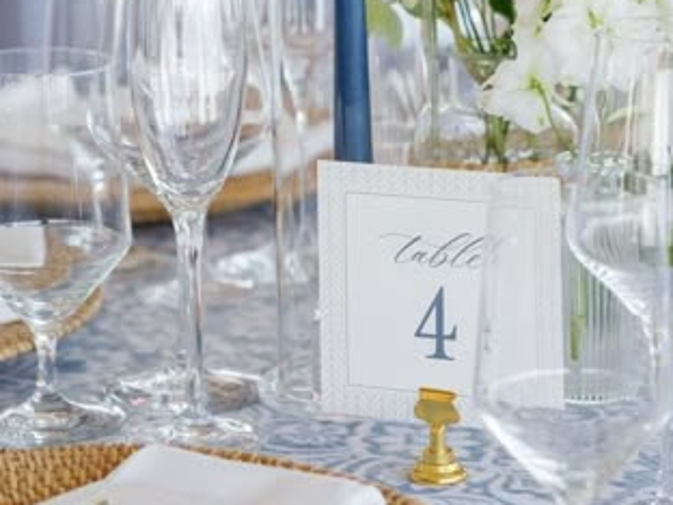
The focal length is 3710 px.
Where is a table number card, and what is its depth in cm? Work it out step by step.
Location: (423, 281)
Edges: (322, 400), (523, 178)
Span in pixels = √((523 − 322)² + (400 − 178)²) = 299 px
Actual span ≈ 13.4 cm
Distance from the camera = focal length × actual span ÷ span in pixels = 3710 × 13.4 ÷ 299 = 166.3 cm
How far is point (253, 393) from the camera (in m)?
1.730
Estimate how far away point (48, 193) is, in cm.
164.8
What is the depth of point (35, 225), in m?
1.648
